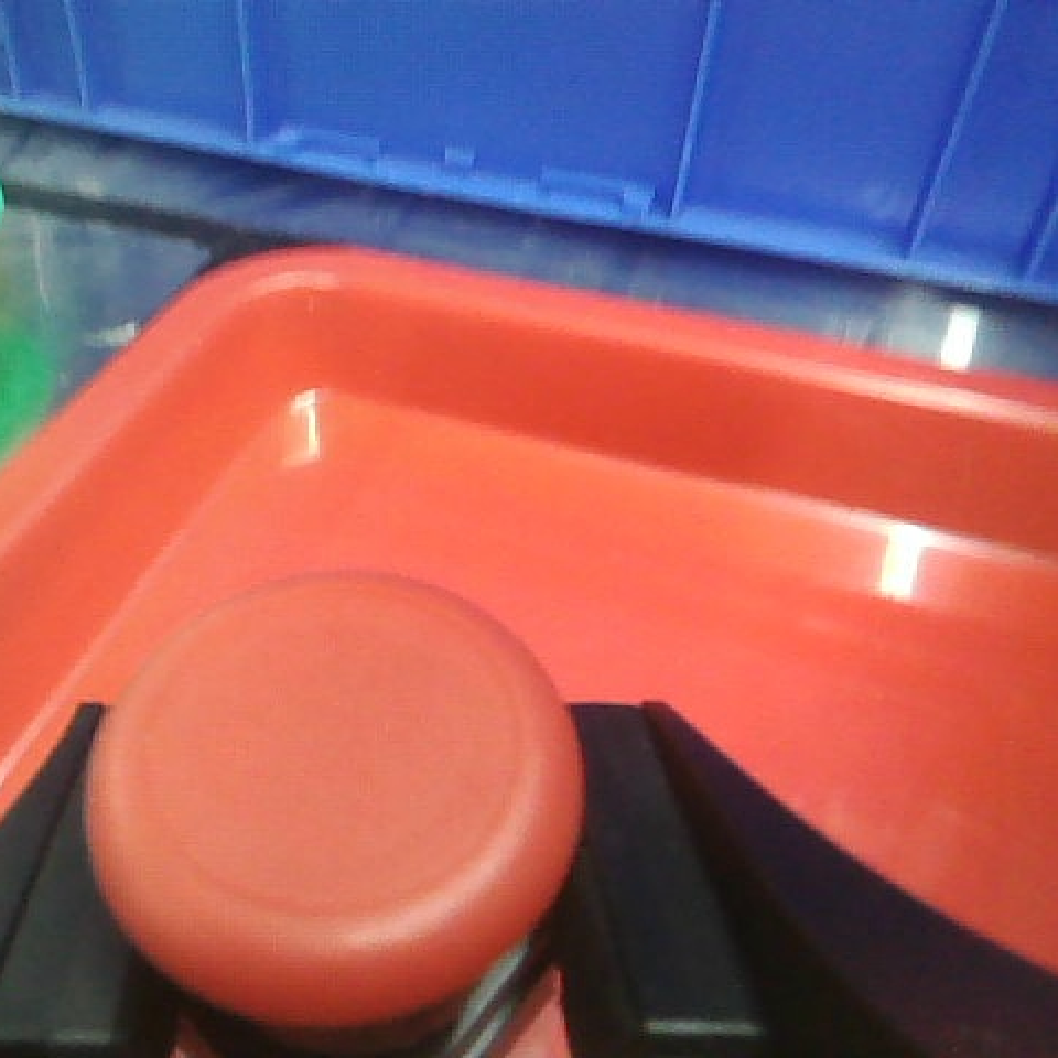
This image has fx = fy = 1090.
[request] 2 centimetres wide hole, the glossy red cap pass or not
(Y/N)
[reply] N
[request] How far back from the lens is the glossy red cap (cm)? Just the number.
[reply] 8.2
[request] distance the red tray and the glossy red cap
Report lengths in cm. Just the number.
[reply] 18.0
